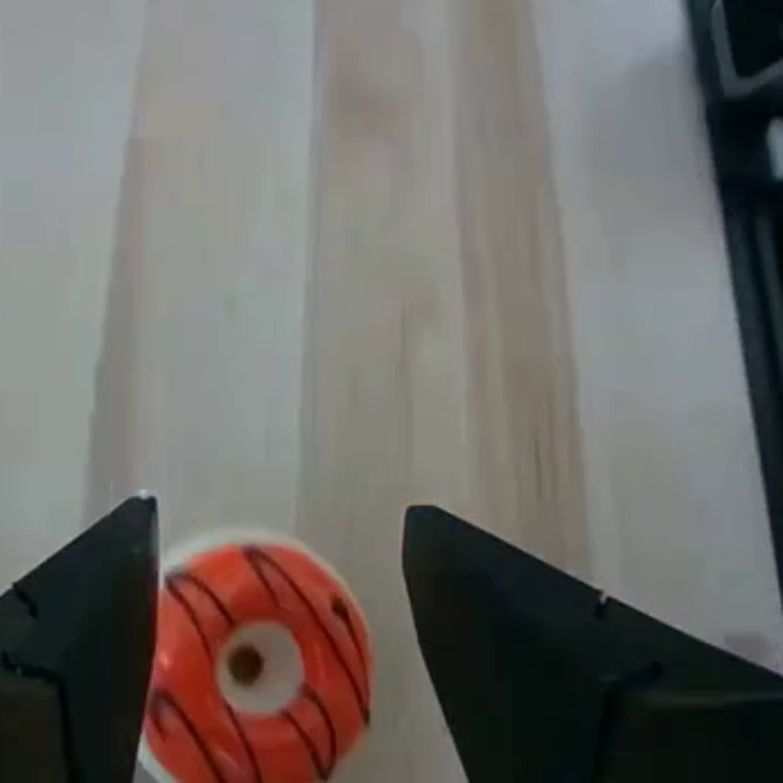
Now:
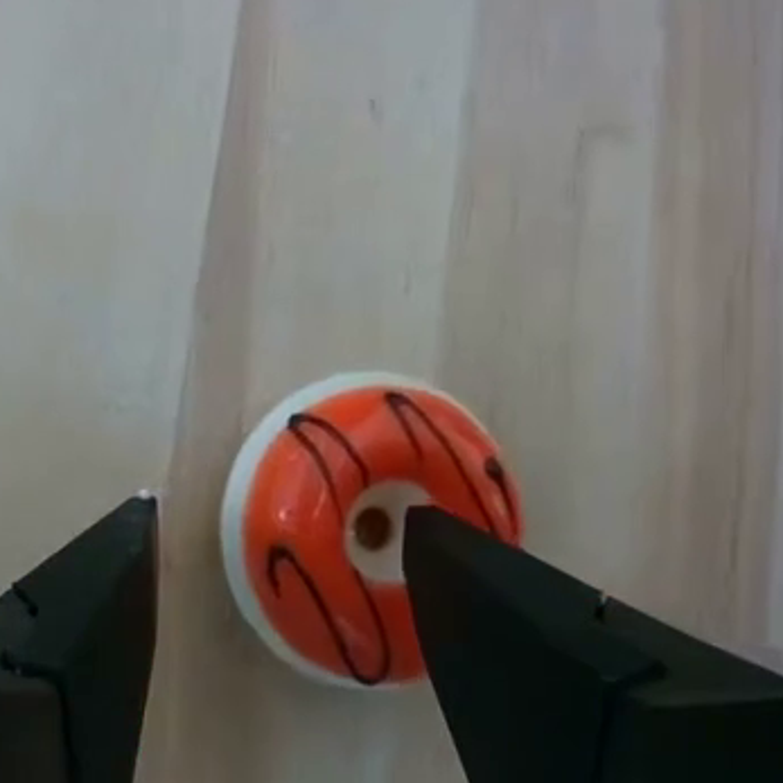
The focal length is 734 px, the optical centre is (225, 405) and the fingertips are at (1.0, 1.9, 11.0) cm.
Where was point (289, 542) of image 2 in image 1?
[169, 687]
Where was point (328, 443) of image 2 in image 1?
[199, 598]
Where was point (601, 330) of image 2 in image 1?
[433, 479]
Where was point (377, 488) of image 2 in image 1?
[243, 633]
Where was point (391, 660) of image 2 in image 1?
out of view
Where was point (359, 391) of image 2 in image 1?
[225, 548]
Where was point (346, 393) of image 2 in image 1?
[214, 551]
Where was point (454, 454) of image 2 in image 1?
[305, 599]
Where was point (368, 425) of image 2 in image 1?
[233, 579]
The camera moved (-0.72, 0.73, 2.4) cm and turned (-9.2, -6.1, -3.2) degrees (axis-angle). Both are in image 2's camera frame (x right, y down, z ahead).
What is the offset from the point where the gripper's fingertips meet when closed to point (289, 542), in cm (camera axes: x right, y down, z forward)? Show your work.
In image 1: (169, 687)
Lens distortion: small
Without the rotation = (169, 687) rotated by (9.2, 6.1, 3.2) degrees = (236, 557)
Shift in x = 236 - 289 = -53 px
Pixels from centre = 236 - 225 = 11 px
Depth = (focal length · move right - pixels from centre · move ahead) / shift = (734 · (-0.72) - 11 · 2.4) / (-53) = (-528.48 - 26.4) / (-53) = -554.88 / (-53) = 10.5 cm
Right of the camera = (x - centre x) · depth / focal length = (289 - 225) · 10.5 / 734 = 0.9 cm
Down from the camera = (y - centre y) · depth / focal length = (542 - 405) · 10.5 / 734 = 2.0 cm
Offset = (right, down, depth) - fingertips = (0.9, 2.0, 10.5) - (1.0, 1.9, 11.0) = (-0.1, 0.1, -0.5) cm
Between the fingers? yes
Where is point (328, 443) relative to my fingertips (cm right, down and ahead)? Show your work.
In image 1: (199, 598)
Lens distortion: small
Without the rotation = (199, 598) rotated by (9.2, 6.1, 3.2) degrees = (270, 477)
Shift in x = 270 - 328 = -58 px
Pixels from centre = 270 - 225 = 45 px
Depth = (focal length · move right - pixels from centre · move ahead) / shift = (734 · (-0.72) - 45 · 2.4) / (-58) = (-528.48 - 108) / (-58) = -636.48 / (-58) = 11.0 cm
Right of the camera = (x - centre x) · depth / focal length = (328 - 225) · 11.0 / 734 = 1.5 cm
Down from the camera = (y - centre y) · depth / focal length = (443 - 405) · 11.0 / 734 = 0.6 cm
Offset = (right, down, depth) - fingertips = (1.5, 0.6, 11.0) - (1.0, 1.9, 11.0) = (0.5, -1.3, 0.0) cm
Between the fingers? maybe
